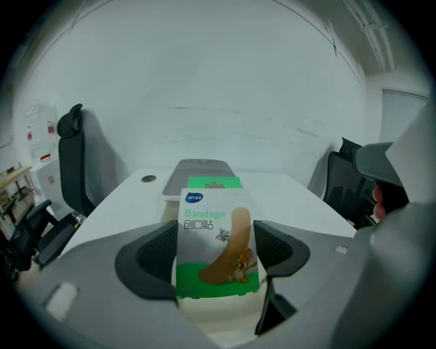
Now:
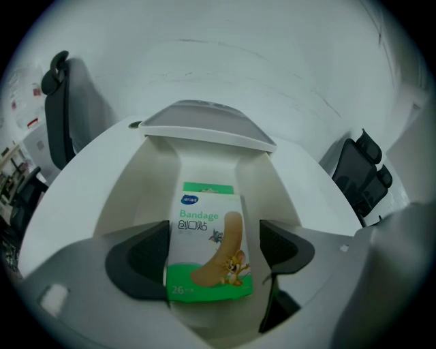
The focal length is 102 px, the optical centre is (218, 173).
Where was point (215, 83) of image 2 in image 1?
[205, 141]
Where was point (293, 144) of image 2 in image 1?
[279, 175]
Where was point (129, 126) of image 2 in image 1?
[142, 180]
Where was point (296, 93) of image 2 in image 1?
[271, 133]
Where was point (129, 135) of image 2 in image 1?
[143, 189]
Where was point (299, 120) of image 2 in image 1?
[279, 154]
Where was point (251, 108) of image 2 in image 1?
[236, 155]
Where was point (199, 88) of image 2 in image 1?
[194, 147]
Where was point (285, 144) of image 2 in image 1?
[270, 178]
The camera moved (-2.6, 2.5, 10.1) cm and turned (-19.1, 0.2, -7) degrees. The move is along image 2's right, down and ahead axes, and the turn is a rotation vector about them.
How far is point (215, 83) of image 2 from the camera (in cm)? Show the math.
In image 1: (205, 141)
Lens distortion: too large to triangulate
Depth by eye ≈ 32.3 cm
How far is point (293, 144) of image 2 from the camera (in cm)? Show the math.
In image 1: (279, 175)
Lens distortion: too large to triangulate
Depth by eye ≈ 49.6 cm
